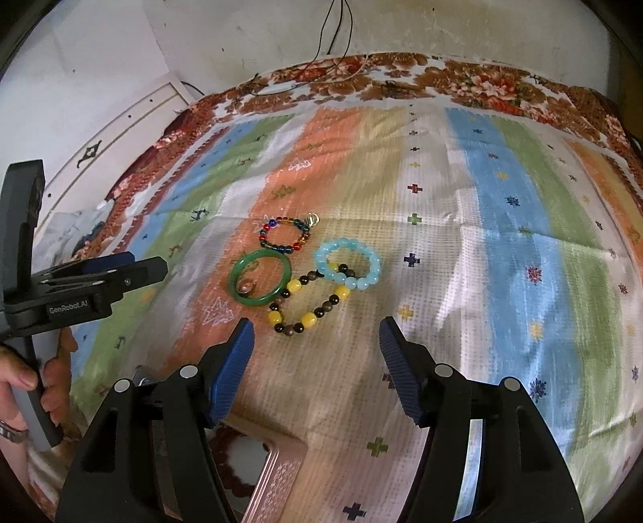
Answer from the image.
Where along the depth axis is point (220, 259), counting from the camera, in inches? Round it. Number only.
12
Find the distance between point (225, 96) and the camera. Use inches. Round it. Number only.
32
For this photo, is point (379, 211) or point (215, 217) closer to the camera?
point (379, 211)
